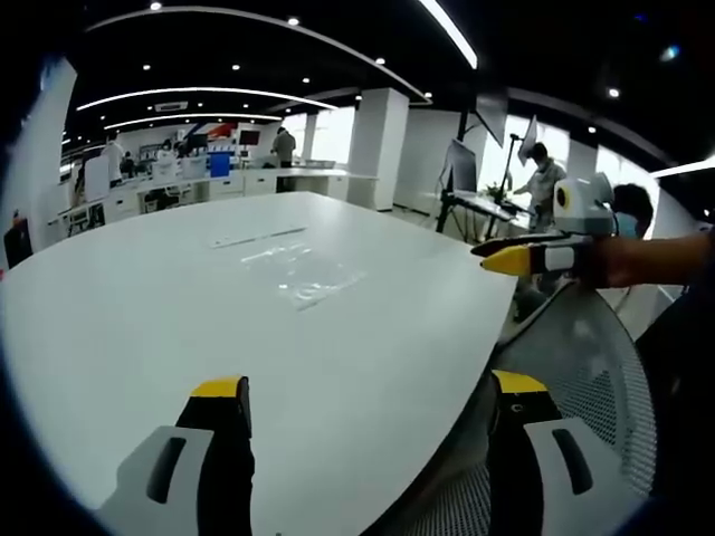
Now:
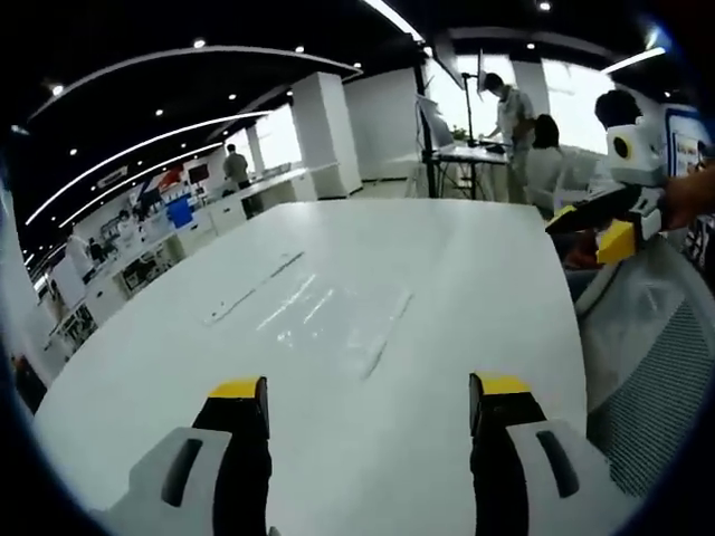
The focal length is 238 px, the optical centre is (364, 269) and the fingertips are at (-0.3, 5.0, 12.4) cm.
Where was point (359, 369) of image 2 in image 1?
[296, 304]
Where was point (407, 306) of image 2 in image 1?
[357, 283]
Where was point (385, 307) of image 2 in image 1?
[340, 277]
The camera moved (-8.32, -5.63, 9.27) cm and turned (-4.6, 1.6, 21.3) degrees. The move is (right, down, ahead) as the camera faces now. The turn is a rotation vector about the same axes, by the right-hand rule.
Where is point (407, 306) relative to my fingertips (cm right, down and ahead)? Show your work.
Match in image 1: (357, 283)
Lens distortion: small
Corrected for the turn = (357, 283) rotated by (4.6, -1.6, -21.3) degrees = (353, 267)
Disparity in x = 353 − 407 = -54 px
Pixels from centre = 353 − 364 = -11 px
Depth = (focal length × move right − pixels from centre × move ahead) ÷ disparity = (238 × (-8.32) − (-11) × 9.27) ÷ (-54) = (-1980.16 − (-101.97)) ÷ (-54) = -1878.19 ÷ (-54) = 34.8 cm
Right of the camera = (x − centre x) × depth ÷ focal length = (407 − 364) × 34.8 ÷ 238 = 6.3 cm
Down from the camera = (y − centre y) × depth ÷ focal length = (306 − 269) × 34.8 ÷ 238 = 5.4 cm
Offset = (right, down, depth) − fingertips = (6.3, 5.4, 34.8) − (-0.3, 5.0, 12.4) = (6.6, 0.4, 22.4) cm
If I closed now, would that point be between the fingertips? no
